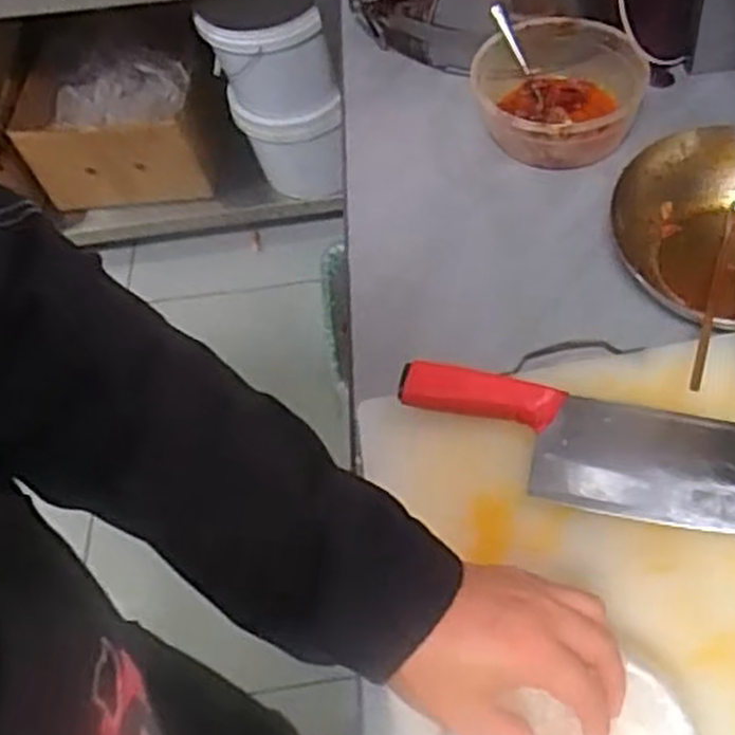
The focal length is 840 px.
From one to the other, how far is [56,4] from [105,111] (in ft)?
1.359

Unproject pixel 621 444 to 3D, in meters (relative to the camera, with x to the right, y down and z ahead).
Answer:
(0.194, 0.059, 0.629)

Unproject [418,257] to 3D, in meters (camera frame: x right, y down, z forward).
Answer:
(0.049, -0.103, 0.784)

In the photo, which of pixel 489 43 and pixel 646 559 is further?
pixel 489 43

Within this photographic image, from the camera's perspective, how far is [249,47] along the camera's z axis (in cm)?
133.9

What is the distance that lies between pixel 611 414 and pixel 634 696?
0.703 ft

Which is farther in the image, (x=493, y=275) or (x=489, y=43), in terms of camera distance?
(x=489, y=43)

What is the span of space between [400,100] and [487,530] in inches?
18.62

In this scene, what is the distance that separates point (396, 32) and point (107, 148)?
0.822m

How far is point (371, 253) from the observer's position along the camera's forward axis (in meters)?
0.791

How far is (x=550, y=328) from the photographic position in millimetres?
715

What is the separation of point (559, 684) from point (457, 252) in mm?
442

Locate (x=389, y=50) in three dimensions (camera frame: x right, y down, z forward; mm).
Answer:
(26, -365, 950)

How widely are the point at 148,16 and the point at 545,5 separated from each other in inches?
35.42

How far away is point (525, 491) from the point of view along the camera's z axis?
631 mm

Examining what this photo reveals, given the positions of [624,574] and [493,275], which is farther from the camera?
[493,275]

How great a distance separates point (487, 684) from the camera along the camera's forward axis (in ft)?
1.420

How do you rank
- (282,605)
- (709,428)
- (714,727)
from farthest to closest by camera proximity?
(709,428) > (714,727) > (282,605)

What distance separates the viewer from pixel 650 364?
670 millimetres

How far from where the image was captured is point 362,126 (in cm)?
87.4

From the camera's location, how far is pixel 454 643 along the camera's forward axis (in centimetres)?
43.3

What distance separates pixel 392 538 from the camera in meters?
0.458

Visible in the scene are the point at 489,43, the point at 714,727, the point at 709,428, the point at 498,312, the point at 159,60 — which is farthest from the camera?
the point at 159,60
